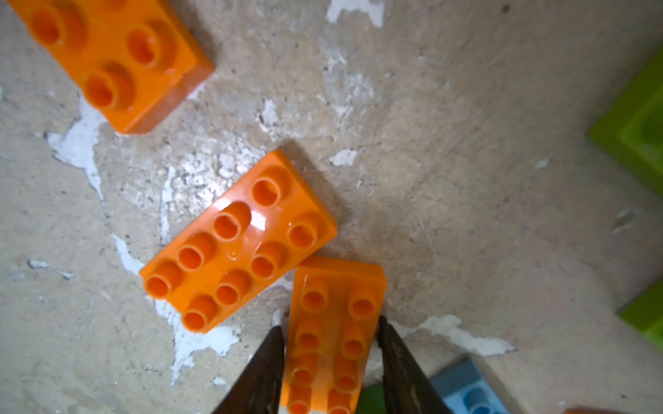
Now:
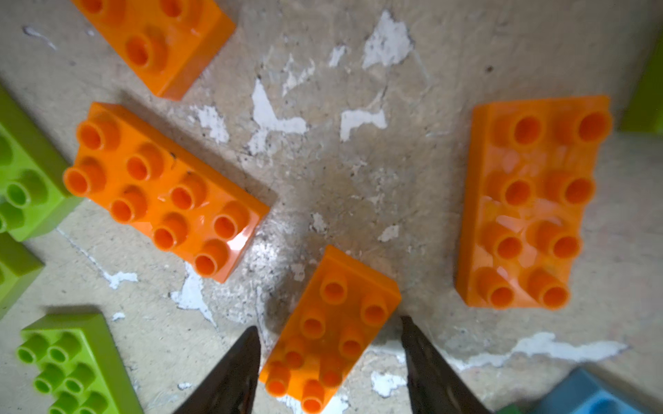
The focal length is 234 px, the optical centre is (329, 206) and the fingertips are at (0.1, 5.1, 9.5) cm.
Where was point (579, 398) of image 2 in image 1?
[460, 384]
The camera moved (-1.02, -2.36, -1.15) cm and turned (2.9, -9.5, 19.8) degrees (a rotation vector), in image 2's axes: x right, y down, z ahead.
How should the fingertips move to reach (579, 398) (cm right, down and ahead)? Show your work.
Match in image 1: (460, 384)
Lens distortion: small
Corrected for the turn = (460, 384) rotated by (-2.9, 9.5, -19.8) degrees = (592, 358)
Parallax in y = 358 − 398 = -40 px
Pixels from centre = 358 − 206 = 152 px
Depth = (focal length × move down − pixels from centre × move ahead) / parallax = (234 × (-2.36) − 152 × (-1.15)) / (-40) = (-552.24 − (-174.8)) / (-40) = -377.44 / (-40) = 9.4 cm
Right of the camera ≈ 10.2 cm
Down from the camera ≈ 7.3 cm
Offset = (right, down, depth) − fingertips = (10.2, 7.3, 9.4) − (0.1, 5.1, 9.5) = (10.1, 2.2, -0.1) cm
If I closed now, would that point be between the fingertips? no
